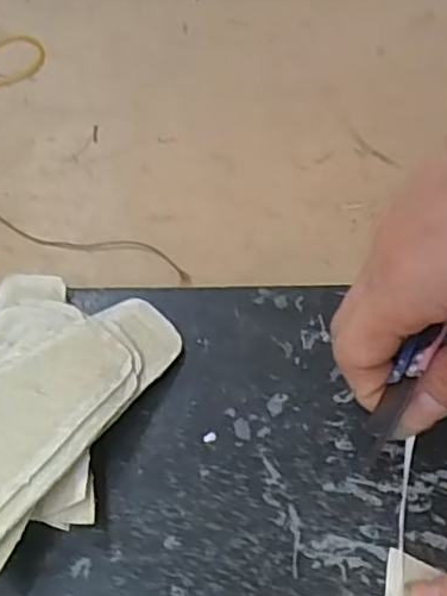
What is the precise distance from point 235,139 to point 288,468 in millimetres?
194

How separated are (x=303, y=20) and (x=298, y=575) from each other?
330 millimetres

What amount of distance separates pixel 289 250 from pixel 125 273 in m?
0.080

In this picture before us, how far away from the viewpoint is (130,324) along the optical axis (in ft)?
0.929

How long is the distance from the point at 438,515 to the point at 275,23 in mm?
312

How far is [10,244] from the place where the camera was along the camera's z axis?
34.9 centimetres

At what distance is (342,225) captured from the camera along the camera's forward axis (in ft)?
1.152

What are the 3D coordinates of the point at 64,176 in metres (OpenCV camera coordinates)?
(-0.084, -0.063, 0.372)

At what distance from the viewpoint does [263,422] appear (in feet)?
0.887

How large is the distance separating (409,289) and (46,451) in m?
0.135

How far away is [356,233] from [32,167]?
0.173 m

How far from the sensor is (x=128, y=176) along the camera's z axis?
14.54 inches

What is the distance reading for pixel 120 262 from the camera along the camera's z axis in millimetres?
340

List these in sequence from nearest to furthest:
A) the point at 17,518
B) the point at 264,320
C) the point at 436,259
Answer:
1. the point at 436,259
2. the point at 17,518
3. the point at 264,320

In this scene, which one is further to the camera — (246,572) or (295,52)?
(295,52)

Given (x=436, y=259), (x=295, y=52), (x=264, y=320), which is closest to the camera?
(x=436, y=259)

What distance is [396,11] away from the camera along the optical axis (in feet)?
1.435

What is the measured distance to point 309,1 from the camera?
1.458 feet

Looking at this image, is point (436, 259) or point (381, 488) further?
point (381, 488)

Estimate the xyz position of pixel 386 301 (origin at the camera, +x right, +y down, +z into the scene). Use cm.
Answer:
(5.1, 0.1, 21.8)

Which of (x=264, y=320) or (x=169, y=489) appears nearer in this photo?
(x=169, y=489)

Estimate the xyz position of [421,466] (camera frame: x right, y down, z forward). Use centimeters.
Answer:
(7.5, 6.4, 25.9)

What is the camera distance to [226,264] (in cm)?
34.0
